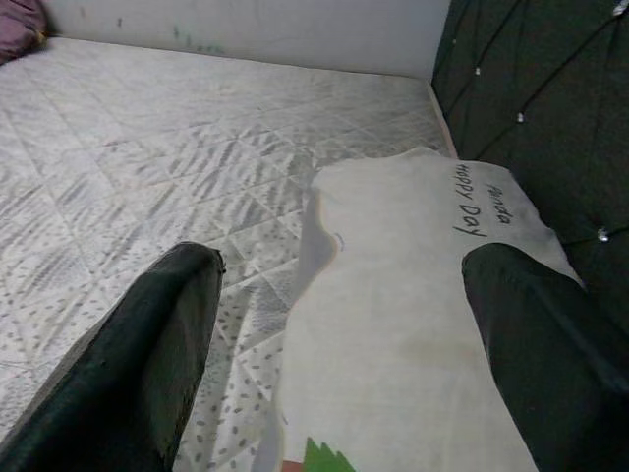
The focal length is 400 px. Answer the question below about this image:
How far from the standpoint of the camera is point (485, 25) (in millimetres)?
834

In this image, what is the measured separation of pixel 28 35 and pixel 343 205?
125.9 centimetres

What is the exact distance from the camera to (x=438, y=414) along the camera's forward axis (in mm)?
276

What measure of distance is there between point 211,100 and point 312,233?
69.7cm

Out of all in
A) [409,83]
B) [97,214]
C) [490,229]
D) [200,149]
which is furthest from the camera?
[409,83]

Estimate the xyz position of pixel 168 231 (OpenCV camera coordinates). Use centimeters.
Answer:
(-23.4, -0.3, 64.4)

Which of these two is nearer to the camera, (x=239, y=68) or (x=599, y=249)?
(x=599, y=249)

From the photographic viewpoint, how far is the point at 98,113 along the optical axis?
94.5cm

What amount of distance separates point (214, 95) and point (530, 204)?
854 mm

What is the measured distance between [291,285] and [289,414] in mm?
270

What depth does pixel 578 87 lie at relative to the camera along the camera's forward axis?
1.593ft

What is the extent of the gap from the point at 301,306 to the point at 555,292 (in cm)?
33.6

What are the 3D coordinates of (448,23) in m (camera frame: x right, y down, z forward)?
(0.381, -0.597, 1.135)

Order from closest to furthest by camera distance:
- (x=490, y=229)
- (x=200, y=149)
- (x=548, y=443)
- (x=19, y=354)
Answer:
1. (x=548, y=443)
2. (x=490, y=229)
3. (x=19, y=354)
4. (x=200, y=149)

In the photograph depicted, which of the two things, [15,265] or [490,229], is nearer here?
[490,229]

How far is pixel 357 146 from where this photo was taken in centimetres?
91.0

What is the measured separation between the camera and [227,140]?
2.929 ft

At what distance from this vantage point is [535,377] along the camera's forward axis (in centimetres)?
7.5

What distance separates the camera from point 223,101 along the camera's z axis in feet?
3.428

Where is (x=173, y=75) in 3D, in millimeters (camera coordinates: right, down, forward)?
(-411, -461, 1167)

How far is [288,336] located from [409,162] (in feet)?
0.981

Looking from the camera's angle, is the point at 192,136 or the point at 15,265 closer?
the point at 15,265

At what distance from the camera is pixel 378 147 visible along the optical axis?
913 mm
